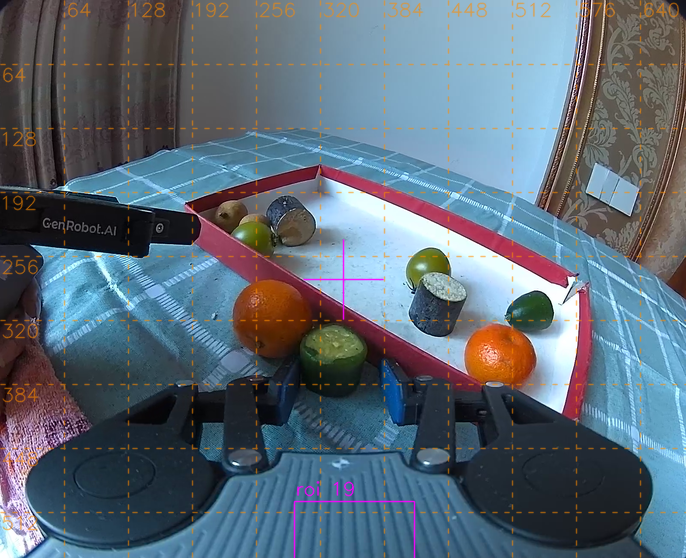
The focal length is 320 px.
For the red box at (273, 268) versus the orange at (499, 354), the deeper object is the red box.
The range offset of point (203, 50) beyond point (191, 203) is 55.8 centimeters.
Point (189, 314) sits 19.2 centimeters from the camera.
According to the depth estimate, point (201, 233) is 23.9 centimeters from the camera.
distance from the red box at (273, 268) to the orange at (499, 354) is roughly 14.1 centimeters
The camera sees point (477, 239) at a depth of 29.3 centimeters.
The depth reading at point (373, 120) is 80.3 centimeters.
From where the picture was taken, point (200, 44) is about 78.8 centimeters away.
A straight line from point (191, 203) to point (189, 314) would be 10.7 centimeters long.
